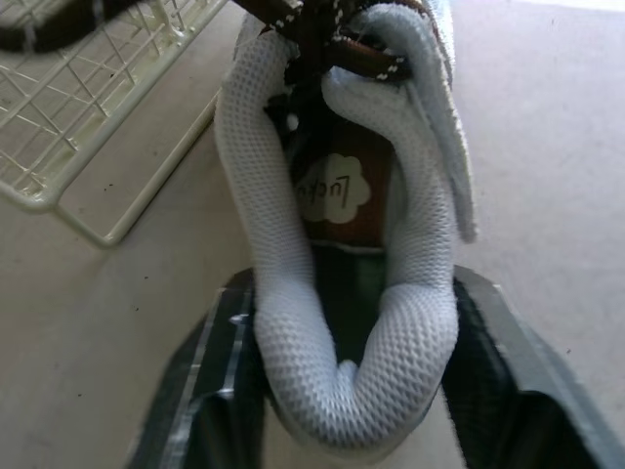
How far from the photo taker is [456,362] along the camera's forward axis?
0.068m

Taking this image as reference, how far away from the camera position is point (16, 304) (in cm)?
11.0

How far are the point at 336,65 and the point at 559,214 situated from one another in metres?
0.079

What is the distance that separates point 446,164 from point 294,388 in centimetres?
5.0

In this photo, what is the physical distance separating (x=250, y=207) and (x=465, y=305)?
45 mm

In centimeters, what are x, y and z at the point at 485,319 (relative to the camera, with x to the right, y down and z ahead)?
(3.0, 1.4, 6.6)

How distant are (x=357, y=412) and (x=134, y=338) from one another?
0.070 meters

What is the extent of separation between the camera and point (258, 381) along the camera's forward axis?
0.219 feet

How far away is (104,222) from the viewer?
0.391 ft

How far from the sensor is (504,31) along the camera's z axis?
5.34 inches

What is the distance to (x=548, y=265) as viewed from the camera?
103 millimetres

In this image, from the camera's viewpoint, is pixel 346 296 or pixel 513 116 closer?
pixel 346 296

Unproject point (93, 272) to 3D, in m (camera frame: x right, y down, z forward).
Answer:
(-0.066, 0.011, 0.113)

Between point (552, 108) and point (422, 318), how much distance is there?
10.0cm

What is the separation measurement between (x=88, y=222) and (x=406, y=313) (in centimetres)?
10.6

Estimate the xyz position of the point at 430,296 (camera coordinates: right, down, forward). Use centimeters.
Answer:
(2.0, 1.1, 6.7)

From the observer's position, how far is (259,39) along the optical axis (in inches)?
2.91

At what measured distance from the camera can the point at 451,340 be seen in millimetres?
65

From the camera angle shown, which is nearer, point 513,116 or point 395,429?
point 395,429

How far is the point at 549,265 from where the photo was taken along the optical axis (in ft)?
0.339

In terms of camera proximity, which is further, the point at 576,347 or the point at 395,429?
the point at 576,347
